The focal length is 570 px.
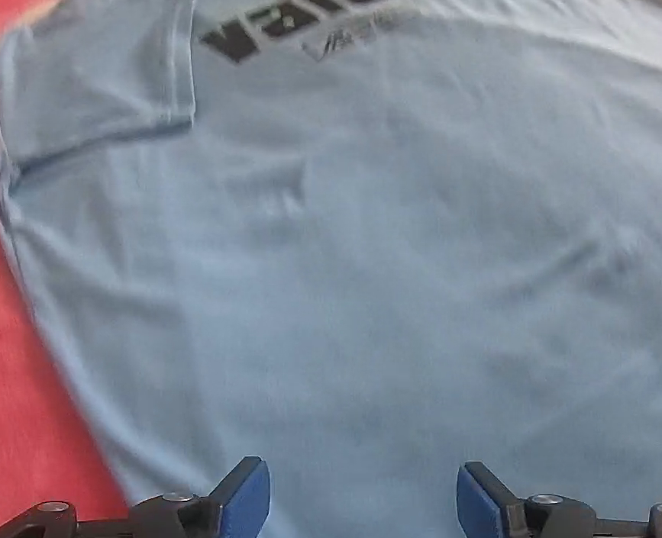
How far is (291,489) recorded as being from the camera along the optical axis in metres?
0.188

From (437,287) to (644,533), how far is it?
0.155m

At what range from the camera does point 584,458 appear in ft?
0.607

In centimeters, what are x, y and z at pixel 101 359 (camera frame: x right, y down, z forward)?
(-9.4, 3.5, 21.8)

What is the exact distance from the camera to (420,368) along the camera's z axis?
0.211 meters

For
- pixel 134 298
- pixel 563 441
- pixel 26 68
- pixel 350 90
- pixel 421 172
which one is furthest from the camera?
pixel 26 68

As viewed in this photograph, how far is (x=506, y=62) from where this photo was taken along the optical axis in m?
0.310

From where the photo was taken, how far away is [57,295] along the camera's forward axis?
0.239 meters

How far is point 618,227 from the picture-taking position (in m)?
0.238

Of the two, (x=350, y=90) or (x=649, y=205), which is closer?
(x=649, y=205)

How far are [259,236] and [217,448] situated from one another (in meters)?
0.097

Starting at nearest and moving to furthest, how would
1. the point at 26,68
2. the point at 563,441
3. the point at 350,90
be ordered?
the point at 563,441 → the point at 350,90 → the point at 26,68

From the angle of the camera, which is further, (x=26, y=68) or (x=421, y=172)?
(x=26, y=68)

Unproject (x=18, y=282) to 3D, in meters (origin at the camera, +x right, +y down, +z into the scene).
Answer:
(-0.150, 0.003, 0.247)

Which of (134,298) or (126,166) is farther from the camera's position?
(126,166)

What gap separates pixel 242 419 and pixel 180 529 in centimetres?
11.9

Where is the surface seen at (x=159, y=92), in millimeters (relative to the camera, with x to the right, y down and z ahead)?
(-103, -108, 325)

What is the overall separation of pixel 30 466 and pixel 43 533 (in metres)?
0.141

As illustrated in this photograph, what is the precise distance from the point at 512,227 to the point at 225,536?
193mm

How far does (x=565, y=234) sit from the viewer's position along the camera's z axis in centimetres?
23.9

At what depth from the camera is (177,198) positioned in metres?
0.272

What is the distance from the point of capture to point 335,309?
0.749 ft

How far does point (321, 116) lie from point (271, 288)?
0.110 metres
